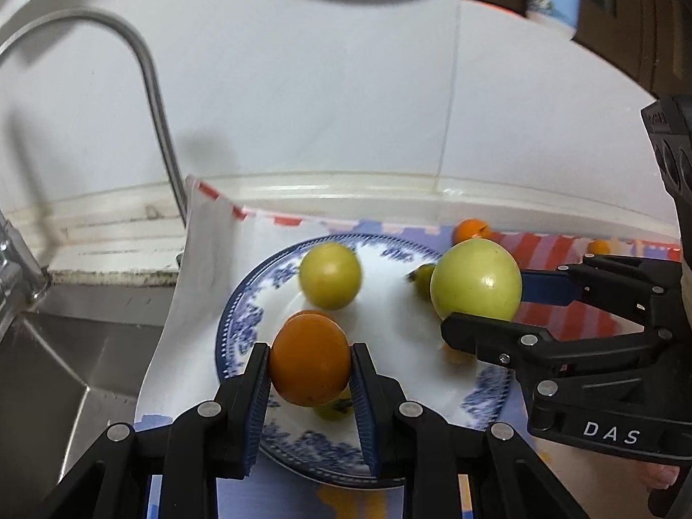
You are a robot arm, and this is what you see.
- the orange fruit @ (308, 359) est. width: 2.9 centimetres
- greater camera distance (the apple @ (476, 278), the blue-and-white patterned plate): the blue-and-white patterned plate
